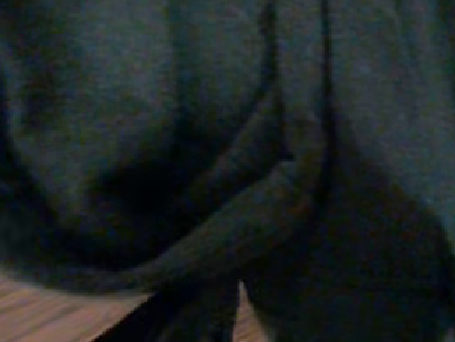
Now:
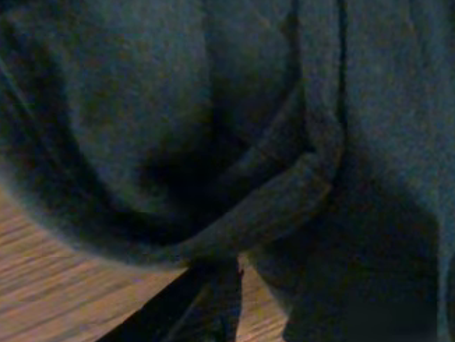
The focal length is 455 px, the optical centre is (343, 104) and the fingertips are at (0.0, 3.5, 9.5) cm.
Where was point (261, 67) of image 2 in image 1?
[234, 64]
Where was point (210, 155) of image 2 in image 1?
[173, 164]
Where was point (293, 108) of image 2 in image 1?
[270, 110]
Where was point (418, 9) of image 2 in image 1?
[404, 3]
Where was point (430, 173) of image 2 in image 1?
[423, 182]
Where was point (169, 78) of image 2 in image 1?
[127, 75]
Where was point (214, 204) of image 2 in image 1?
[178, 221]
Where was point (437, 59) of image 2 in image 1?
[426, 57]
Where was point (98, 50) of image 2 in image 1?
[43, 44]
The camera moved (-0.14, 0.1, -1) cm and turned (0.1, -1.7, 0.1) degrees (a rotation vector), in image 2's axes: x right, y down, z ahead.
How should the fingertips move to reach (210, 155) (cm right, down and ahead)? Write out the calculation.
Match in image 1: (173, 164)
Lens distortion: small
Without the rotation = (173, 164) rotated by (-0.1, 1.7, -0.1) degrees = (188, 164)
Disparity in x = 188 − 210 = -22 px
Pixels from centre = 188 − 343 = -155 px
Depth = (focal length × move right − pixels from centre × move ahead) / disparity = (455 × (-0.14) − (-155) × (-1)) / (-22) = (-63.7 − 155) / (-22) = -218.7 / (-22) = 9.9 cm
Right of the camera = (x − centre x) × depth / focal length = (210 − 343) × 9.9 / 455 = -2.9 cm
Down from the camera = (y − centre y) × depth / focal length = (155 − 104) × 9.9 / 455 = 1.1 cm
From the fingertips = (right, down, depth) − fingertips = (-2.9, 1.1, 9.9) − (0.0, 3.5, 9.5) = (-2.9, -2.4, 0.4) cm
Between the fingers? no
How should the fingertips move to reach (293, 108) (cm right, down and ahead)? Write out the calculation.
Match in image 1: (270, 110)
Lens distortion: small
Without the rotation = (270, 110) rotated by (-0.1, 1.7, -0.1) degrees = (284, 111)
Disparity in x = 284 − 293 = -9 px, too small to triangulate
Depth by eye ≈ 10.9 cm
Right of the camera = (x − centre x) × depth / focal length = (293 − 343) × 10.9 / 455 = -1.2 cm
Down from the camera = (y − centre y) × depth / focal length = (108 − 104) × 10.9 / 455 = 0.1 cm
From the fingertips = (right, down, depth) − fingertips = (-1.2, 0.1, 10.9) − (0.0, 3.5, 9.5) = (-1.2, -3.4, 1.4) cm
Between the fingers? no
